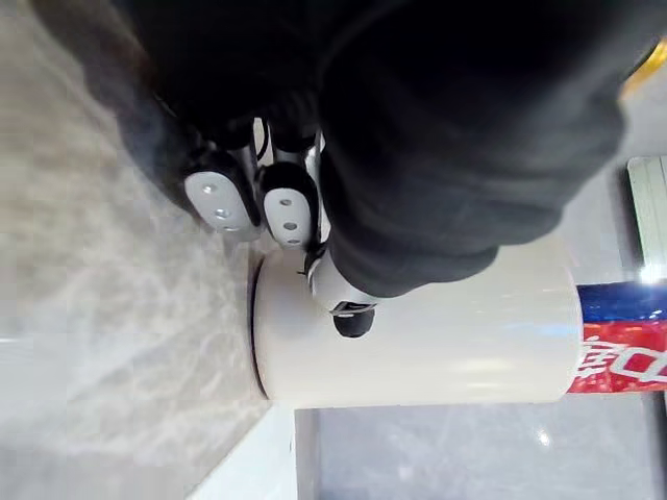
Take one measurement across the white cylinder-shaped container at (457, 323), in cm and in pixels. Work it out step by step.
Actual size ≈ 14.9 cm
Opposite edges: (254, 333), (581, 317)
Size in pixels = sqrt((581 - 254)^2 + (333 - 317)^2) = 327 px
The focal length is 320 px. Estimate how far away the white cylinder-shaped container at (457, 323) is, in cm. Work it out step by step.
Distance from the camera = focal length * actual size / size in pixels = 320 * 14.9 / 327 = 14.6 cm
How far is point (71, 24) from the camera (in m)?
0.062
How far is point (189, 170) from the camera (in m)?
0.090
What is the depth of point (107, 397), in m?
0.070
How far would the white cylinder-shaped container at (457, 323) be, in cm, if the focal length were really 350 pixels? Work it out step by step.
Distance from the camera = focal length * actual size / size in pixels = 350 * 14.9 / 327 = 15.9 cm
